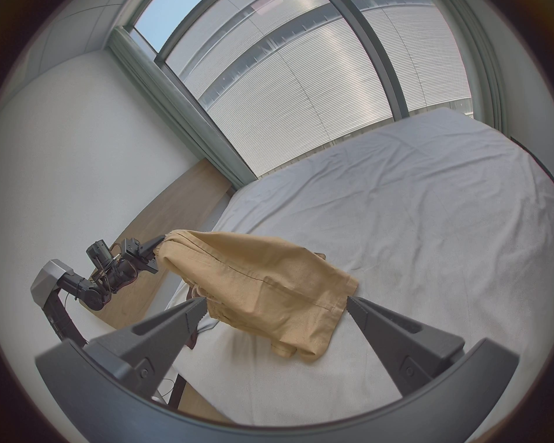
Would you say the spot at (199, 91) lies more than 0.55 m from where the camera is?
Yes.

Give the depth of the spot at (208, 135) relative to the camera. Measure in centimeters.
113 cm.

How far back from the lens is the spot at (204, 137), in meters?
1.14 m.

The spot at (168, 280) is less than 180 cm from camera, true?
Yes.

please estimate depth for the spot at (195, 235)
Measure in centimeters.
32 cm.

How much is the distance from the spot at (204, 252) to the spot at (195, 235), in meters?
0.05 m.

